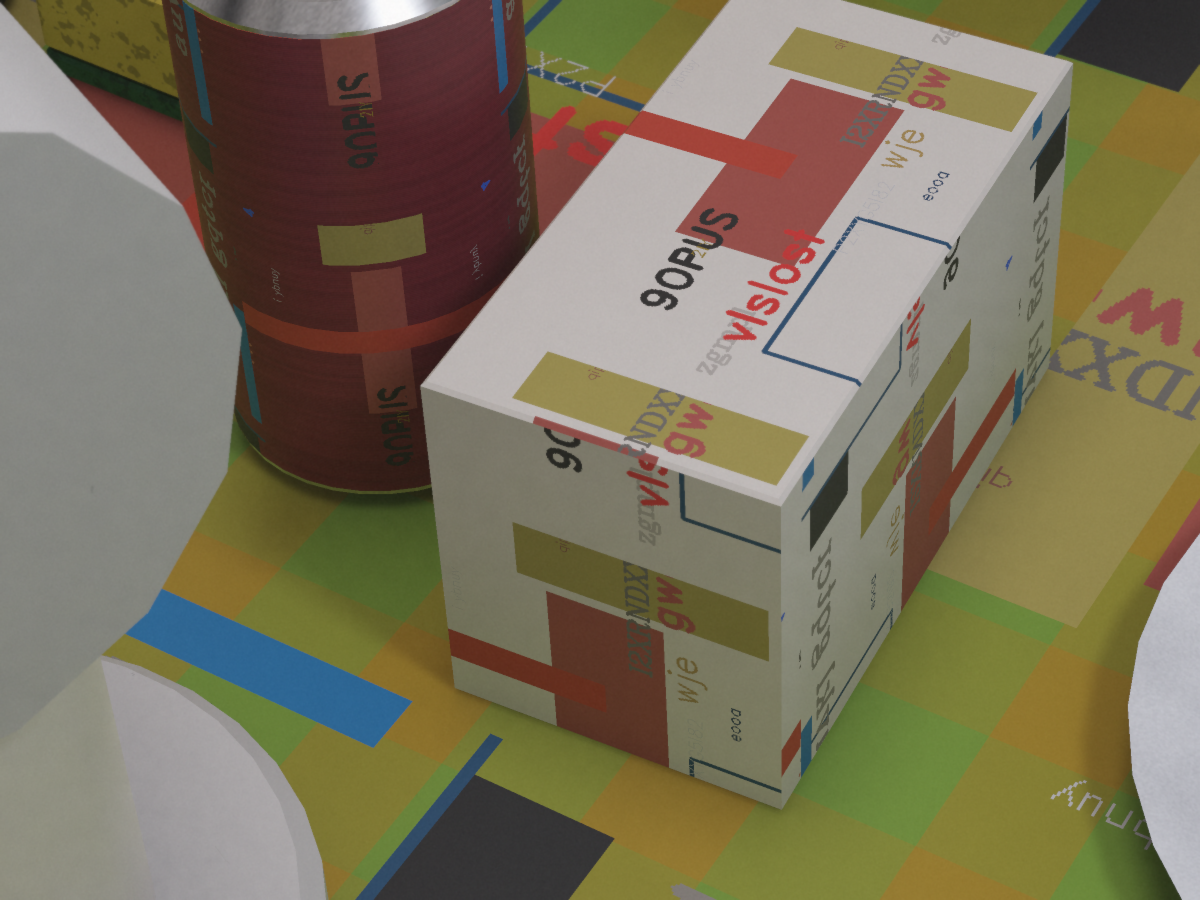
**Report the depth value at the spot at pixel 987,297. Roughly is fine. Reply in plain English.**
Estimated at 0.58 m.

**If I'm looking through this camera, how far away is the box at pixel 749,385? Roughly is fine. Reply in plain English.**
The box at pixel 749,385 sits about 0.53 m away.

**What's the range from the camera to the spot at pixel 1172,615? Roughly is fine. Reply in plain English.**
Looks like 0.57 m.

